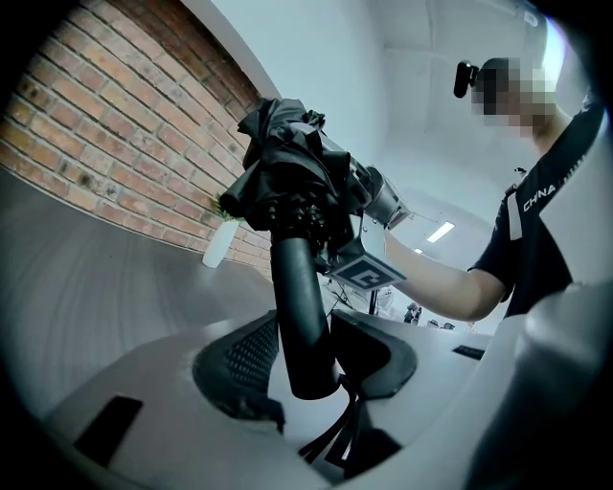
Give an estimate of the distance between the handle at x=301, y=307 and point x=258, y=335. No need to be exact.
~3cm
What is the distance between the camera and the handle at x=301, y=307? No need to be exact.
It's 9cm away.
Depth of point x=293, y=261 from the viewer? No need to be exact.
Roughly 9cm from the viewpoint.
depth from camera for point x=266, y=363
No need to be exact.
I'd say 7cm.
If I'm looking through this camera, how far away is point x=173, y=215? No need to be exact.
Somewhere near 41cm.
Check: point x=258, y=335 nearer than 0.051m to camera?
No
